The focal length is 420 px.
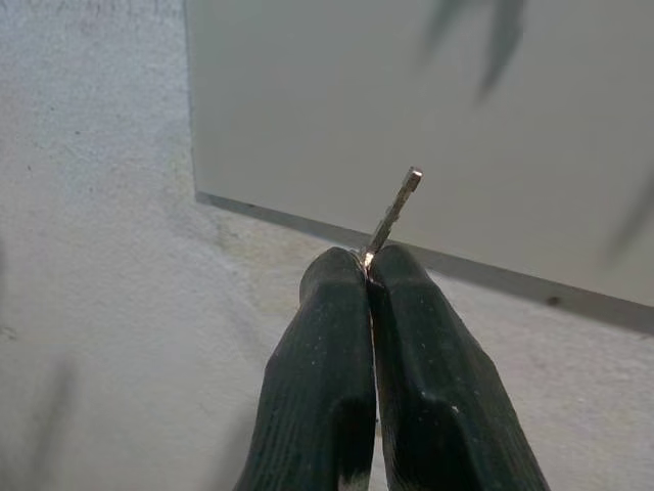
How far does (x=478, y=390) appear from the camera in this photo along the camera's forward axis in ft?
0.198

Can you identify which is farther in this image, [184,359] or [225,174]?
[184,359]

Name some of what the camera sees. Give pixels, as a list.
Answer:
- thin key (394, 209)

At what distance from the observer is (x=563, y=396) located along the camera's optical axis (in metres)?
0.153

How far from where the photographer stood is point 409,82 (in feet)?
0.407

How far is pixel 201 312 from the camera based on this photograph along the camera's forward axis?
0.707ft

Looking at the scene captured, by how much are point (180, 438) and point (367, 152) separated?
24.2 cm

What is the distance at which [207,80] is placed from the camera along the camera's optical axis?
153 millimetres

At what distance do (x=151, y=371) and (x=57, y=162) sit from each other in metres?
0.135

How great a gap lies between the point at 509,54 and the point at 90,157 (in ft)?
0.607

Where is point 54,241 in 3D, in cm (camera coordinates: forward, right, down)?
(24.1, -15.8, 0.0)

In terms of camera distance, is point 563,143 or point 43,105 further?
point 43,105

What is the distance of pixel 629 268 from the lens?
122 mm

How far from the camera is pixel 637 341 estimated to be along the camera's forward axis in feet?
0.436

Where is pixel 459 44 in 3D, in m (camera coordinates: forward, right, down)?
(0.114, 0.037, -0.055)

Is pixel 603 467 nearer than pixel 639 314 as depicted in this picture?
No

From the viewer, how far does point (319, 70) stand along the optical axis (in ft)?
0.438

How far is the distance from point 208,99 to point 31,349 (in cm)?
27.3
